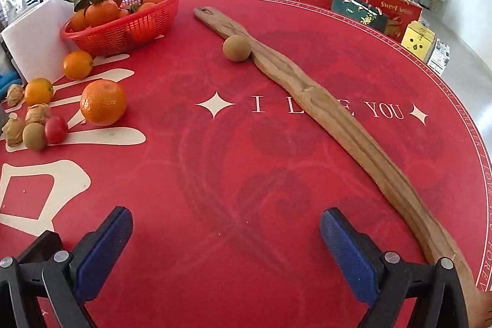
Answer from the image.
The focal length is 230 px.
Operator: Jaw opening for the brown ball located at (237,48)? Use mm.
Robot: Somewhere near 26mm.
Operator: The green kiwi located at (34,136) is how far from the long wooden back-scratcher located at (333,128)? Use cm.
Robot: About 23cm apart.
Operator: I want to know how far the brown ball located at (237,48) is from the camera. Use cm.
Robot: Roughly 18cm from the viewpoint.
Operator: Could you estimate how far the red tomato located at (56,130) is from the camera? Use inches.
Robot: Approximately 6in.
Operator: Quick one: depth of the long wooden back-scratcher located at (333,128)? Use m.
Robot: Around 0.14m.
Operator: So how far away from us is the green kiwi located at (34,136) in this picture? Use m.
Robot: It's 0.14m away.
